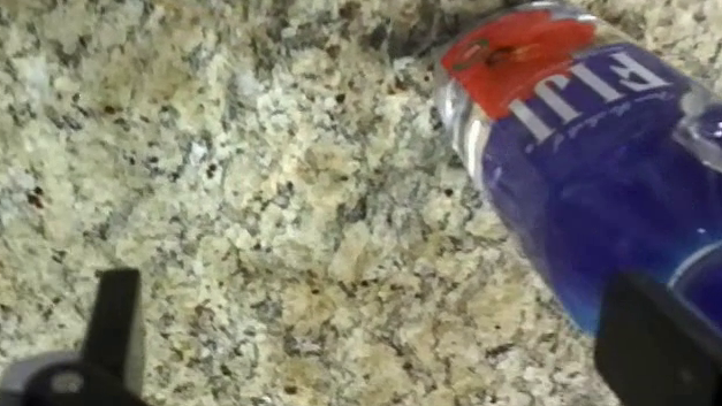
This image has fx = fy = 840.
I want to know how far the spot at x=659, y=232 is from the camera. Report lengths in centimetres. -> 22.0 cm
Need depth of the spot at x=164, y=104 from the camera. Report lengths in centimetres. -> 33.4 cm
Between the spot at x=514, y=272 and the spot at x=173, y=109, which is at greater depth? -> the spot at x=514, y=272
